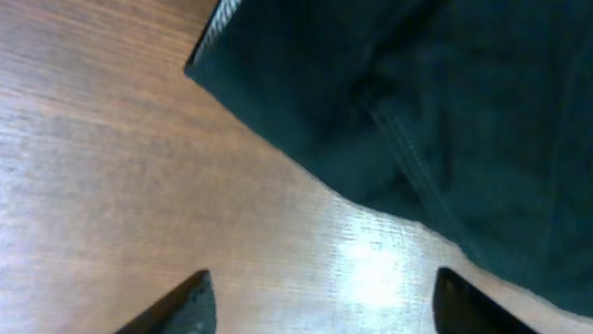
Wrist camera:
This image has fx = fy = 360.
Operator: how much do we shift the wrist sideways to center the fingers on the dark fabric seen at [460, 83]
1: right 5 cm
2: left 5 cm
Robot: 1
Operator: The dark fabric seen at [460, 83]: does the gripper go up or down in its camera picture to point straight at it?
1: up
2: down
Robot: 1
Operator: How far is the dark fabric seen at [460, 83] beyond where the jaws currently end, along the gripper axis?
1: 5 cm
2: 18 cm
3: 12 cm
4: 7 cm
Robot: 4
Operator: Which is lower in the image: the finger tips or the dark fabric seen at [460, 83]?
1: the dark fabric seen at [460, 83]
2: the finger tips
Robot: 2
